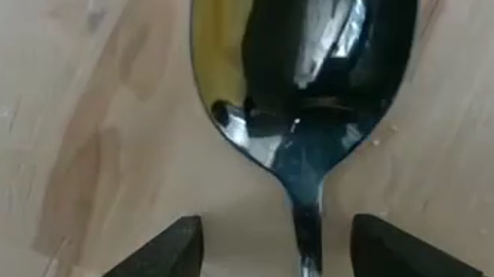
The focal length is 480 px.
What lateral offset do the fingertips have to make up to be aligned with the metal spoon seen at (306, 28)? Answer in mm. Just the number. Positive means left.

-4

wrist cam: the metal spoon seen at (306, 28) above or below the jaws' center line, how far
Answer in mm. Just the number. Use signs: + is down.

-46

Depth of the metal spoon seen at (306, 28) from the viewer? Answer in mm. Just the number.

94

